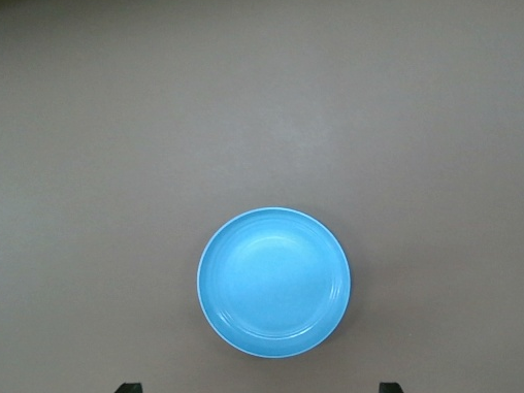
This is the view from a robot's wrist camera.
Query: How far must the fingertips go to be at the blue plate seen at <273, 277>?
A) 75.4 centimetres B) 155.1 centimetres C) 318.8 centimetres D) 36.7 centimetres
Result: D) 36.7 centimetres
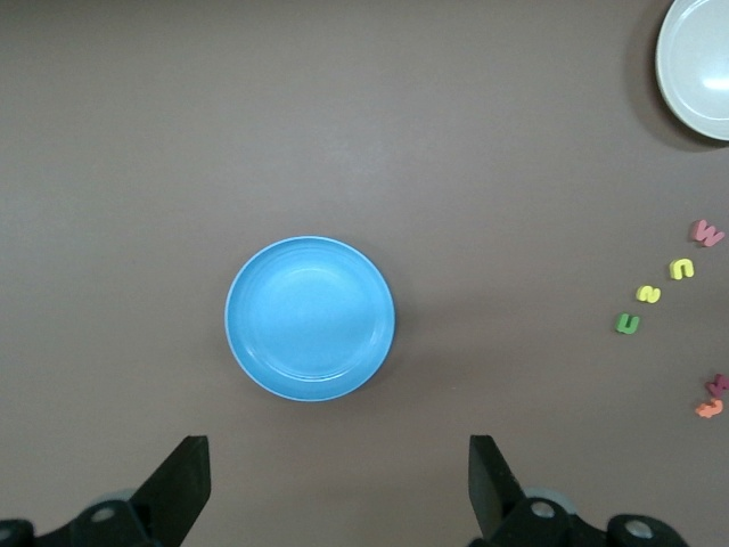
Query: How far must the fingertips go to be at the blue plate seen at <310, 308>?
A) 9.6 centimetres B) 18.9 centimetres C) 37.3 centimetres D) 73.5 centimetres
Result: C) 37.3 centimetres
